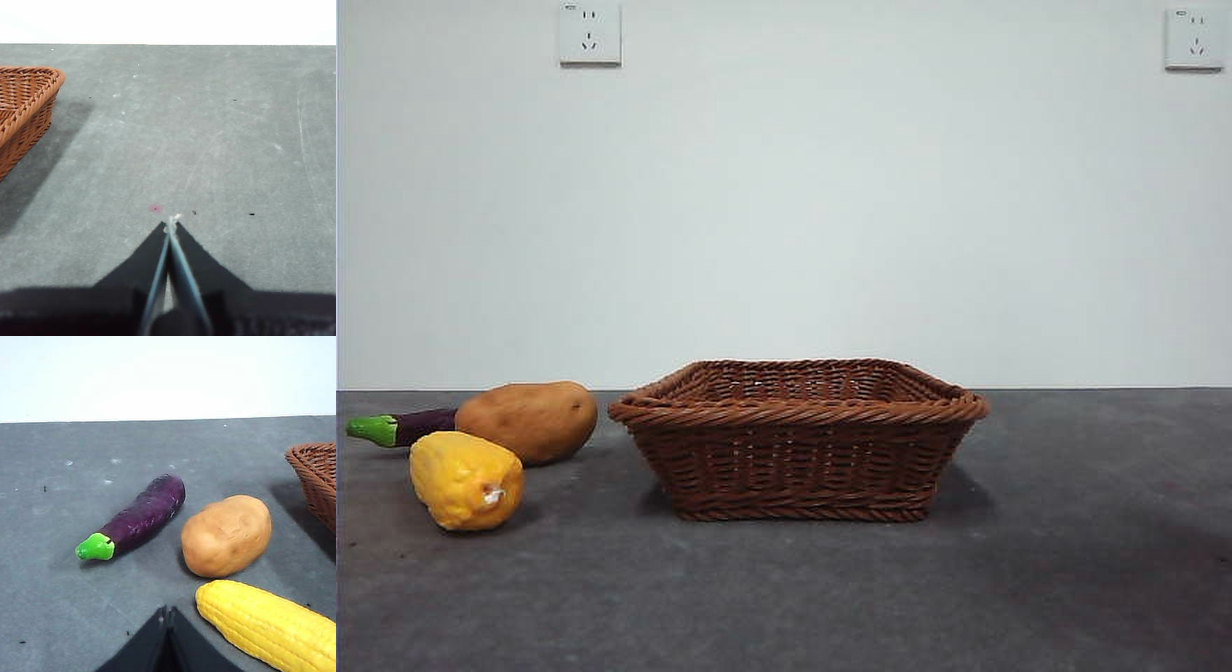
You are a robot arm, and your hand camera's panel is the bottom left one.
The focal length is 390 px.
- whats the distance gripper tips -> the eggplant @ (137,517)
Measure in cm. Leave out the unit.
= 23.6
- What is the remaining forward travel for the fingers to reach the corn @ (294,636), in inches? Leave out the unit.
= 3.3
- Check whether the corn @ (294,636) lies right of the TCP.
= Yes
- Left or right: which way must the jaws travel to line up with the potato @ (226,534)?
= right
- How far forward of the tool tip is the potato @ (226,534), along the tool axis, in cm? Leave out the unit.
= 17.8
